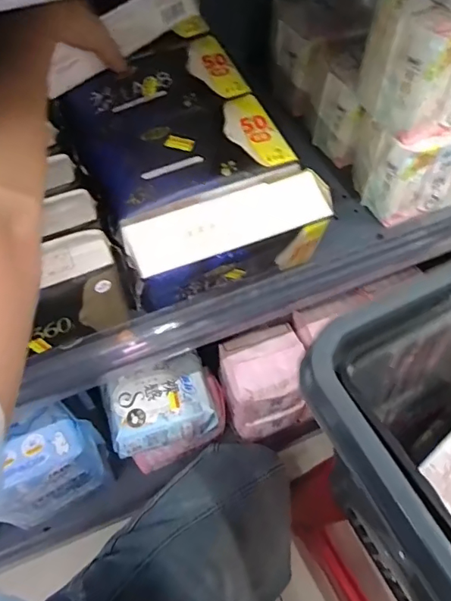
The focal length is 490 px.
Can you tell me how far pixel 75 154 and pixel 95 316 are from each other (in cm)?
16.0

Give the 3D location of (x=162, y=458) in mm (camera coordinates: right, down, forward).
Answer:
(-90, 226, 703)

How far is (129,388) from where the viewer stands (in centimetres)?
60.3

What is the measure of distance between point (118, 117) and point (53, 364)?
23.7 cm

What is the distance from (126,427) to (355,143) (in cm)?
41.6

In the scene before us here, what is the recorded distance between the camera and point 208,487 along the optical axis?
62.0 centimetres

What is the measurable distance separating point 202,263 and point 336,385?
189mm

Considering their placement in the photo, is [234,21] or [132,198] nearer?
[132,198]

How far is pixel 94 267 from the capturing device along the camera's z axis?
0.385m

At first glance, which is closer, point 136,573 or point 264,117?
point 264,117

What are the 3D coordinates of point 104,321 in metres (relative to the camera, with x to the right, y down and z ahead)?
(-0.105, 0.019, 0.432)

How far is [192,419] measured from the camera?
59.8 centimetres

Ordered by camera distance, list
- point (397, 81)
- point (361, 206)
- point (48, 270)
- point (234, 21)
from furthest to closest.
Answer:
point (234, 21) > point (361, 206) > point (397, 81) > point (48, 270)

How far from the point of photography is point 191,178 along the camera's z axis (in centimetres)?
42.8

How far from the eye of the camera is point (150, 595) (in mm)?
510

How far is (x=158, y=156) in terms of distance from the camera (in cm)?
43.8

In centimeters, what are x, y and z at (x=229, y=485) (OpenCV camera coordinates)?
(0.5, 24.0, 63.5)

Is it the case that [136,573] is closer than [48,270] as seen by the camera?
No

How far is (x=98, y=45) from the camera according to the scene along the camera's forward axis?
43.9cm

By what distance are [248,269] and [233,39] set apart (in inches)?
13.59

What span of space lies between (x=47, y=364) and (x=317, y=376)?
11.25 inches

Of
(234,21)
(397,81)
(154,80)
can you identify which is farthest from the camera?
(234,21)

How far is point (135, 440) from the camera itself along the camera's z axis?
0.586m
